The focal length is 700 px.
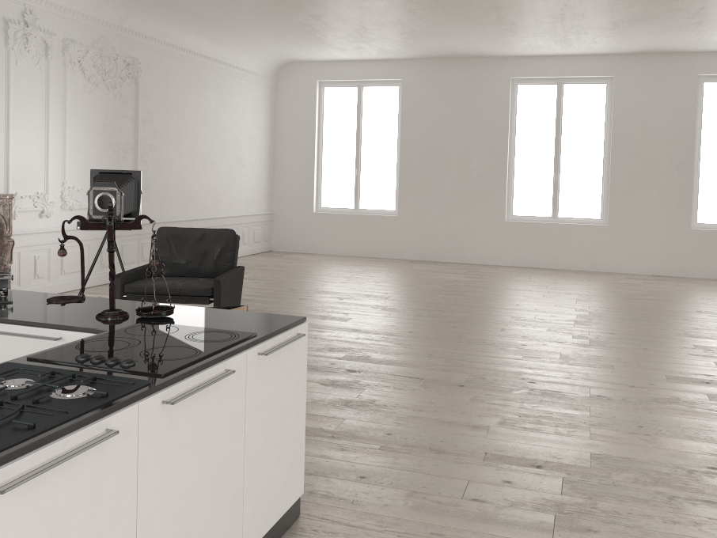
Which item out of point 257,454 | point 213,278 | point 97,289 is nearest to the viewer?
point 257,454

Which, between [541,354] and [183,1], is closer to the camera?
[541,354]

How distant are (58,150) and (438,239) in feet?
23.3

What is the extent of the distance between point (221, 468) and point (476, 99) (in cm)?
1127

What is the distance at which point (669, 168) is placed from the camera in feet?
38.8

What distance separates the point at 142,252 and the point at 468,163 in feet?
20.0

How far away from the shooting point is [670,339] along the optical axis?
22.9 feet

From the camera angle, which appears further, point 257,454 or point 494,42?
point 494,42

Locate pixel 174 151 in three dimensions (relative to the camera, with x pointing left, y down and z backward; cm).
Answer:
(284, -182, -1073)

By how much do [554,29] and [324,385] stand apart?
7.34 metres

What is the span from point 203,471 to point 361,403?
2501 mm

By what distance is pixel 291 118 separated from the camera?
13899 mm

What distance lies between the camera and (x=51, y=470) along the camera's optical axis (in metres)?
1.65

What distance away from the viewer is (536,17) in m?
9.42

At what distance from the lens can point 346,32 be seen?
10.7 m

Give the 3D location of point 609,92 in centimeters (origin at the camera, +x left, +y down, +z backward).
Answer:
(-445, -311, -1211)

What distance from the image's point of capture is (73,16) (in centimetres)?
839

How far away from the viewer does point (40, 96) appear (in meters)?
8.05

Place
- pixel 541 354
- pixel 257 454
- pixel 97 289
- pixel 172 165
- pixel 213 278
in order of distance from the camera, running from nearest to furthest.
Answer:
pixel 257 454, pixel 541 354, pixel 213 278, pixel 97 289, pixel 172 165

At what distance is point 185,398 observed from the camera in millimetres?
2108

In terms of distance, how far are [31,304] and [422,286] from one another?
23.9 ft

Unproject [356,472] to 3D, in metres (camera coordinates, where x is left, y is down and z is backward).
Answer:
(0.01, 1.03, -3.66)

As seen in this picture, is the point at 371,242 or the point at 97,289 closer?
the point at 97,289
